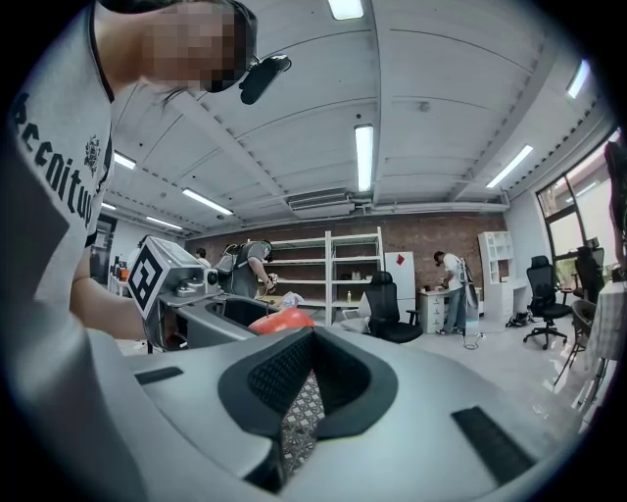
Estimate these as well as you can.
How much distance separates the camera from the surface at column 331, row 210 (m)? -> 2.91 metres
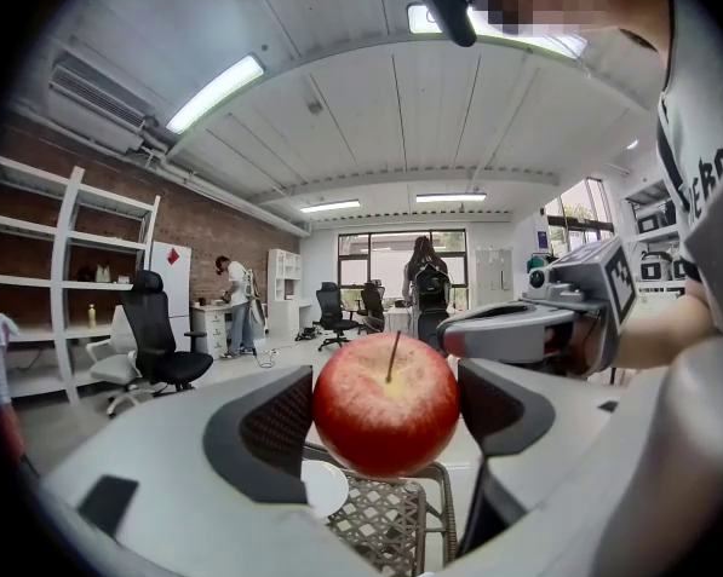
How much distance separates the camera from the surface at column 342, row 125 (m)? -> 1.54 metres
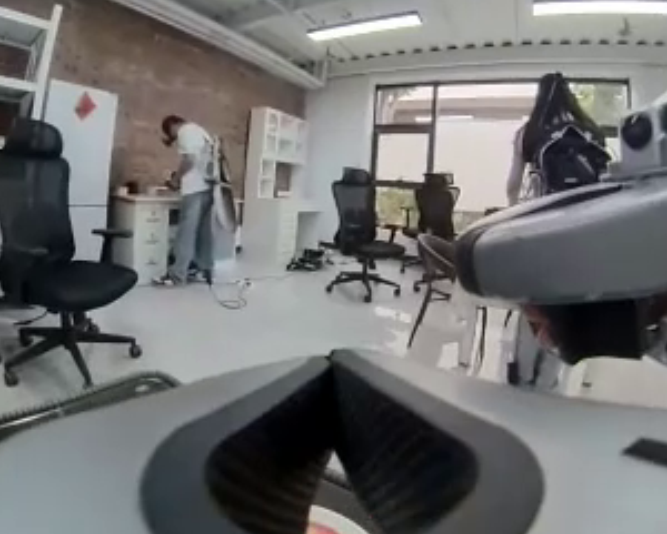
How much distance separates the camera from the surface at column 392, row 288 (m)? -> 3.04 metres
